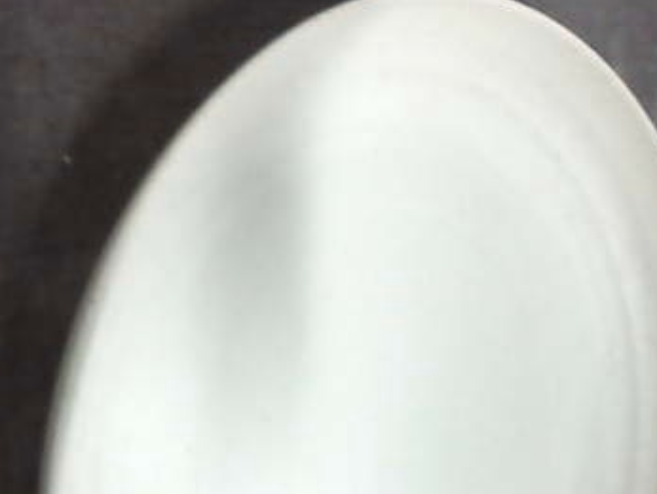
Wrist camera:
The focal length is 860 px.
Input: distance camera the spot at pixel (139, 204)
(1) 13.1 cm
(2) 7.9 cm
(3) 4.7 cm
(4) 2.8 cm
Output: (1) 13.1 cm
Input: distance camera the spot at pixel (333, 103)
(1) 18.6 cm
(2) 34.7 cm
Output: (1) 18.6 cm
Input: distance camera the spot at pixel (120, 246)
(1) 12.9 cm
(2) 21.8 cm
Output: (1) 12.9 cm
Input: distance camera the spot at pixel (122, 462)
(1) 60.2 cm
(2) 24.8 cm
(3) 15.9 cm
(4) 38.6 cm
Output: (3) 15.9 cm
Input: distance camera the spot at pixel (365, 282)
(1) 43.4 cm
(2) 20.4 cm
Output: (2) 20.4 cm
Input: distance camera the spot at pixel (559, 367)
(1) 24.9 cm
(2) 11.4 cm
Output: (1) 24.9 cm
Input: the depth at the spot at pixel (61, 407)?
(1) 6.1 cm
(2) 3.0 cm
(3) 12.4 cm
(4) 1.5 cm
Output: (3) 12.4 cm
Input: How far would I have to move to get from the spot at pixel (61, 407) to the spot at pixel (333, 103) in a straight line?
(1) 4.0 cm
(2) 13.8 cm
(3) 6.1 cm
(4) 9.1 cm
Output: (4) 9.1 cm
